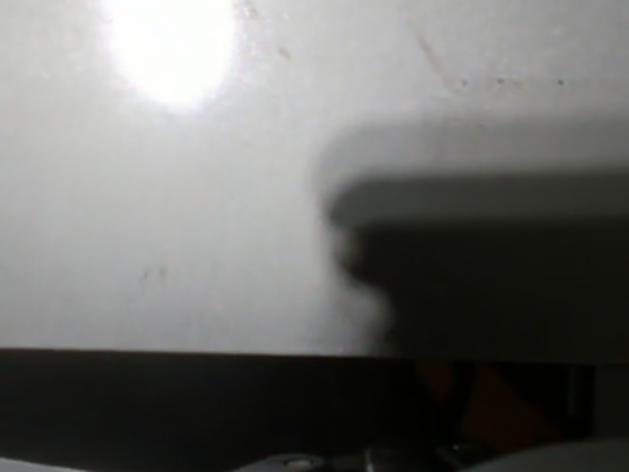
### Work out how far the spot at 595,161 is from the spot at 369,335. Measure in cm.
About 6.5 centimeters.

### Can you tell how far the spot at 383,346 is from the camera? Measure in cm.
About 20.8 centimeters.

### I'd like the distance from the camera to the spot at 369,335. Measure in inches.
About 8.2 inches.

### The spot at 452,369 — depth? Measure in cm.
About 20.9 centimeters.

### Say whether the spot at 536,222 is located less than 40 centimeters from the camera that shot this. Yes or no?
Yes.

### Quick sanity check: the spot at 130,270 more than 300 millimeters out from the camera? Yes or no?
No.

